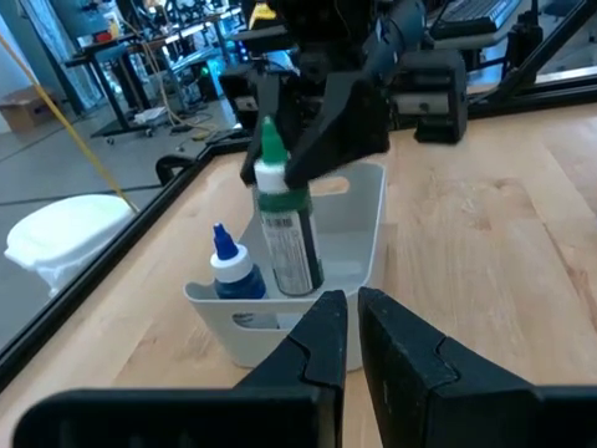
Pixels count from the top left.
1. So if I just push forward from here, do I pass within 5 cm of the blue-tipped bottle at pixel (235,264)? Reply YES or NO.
NO.
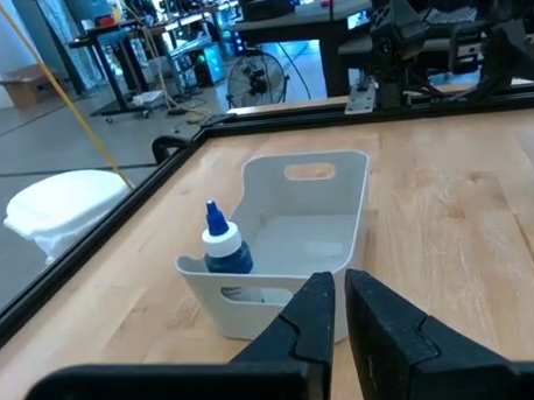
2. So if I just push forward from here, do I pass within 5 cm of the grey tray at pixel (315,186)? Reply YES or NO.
NO.
